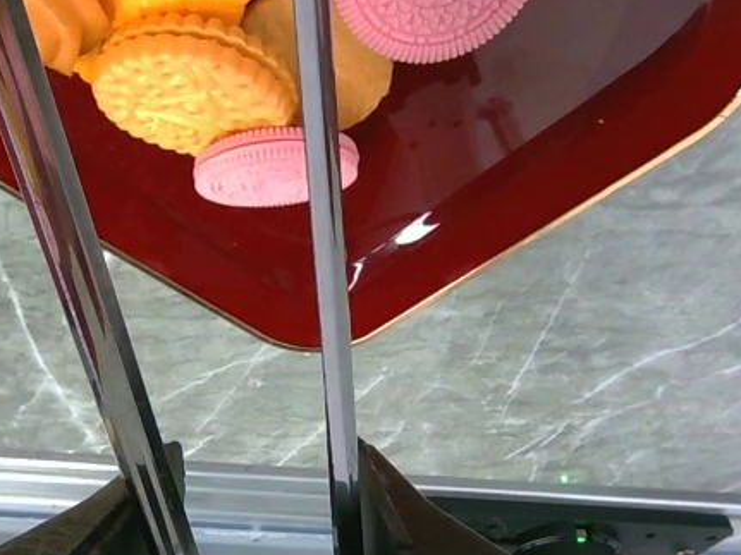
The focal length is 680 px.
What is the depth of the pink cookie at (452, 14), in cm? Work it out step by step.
Real span ≈ 3.7 cm
Edges: (341, 14), (514, 14)
Span in the image = 514 - 341 = 173 px
Distance from the camera = focal length × real span / span in the image = 680 × 3.7 / 173 = 14.5 cm
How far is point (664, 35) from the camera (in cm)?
17.1
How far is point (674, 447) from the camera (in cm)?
34.3
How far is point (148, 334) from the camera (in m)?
0.271
